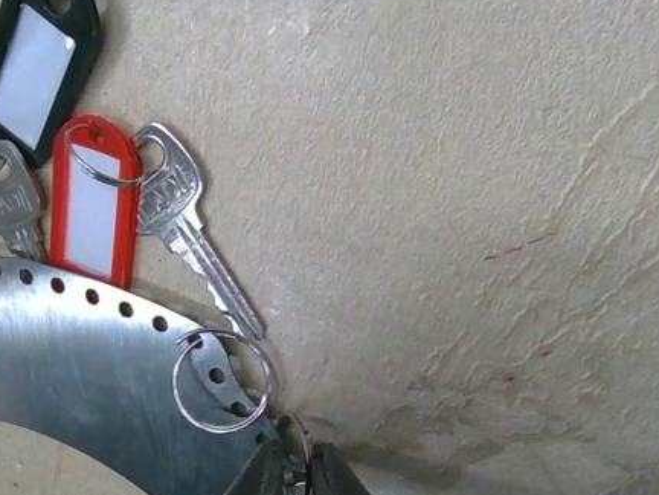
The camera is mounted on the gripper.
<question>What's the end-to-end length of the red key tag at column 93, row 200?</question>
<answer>38 millimeters</answer>
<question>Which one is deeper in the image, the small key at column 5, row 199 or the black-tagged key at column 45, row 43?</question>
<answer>the small key</answer>
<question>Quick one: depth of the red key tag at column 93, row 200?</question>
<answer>152 millimeters</answer>
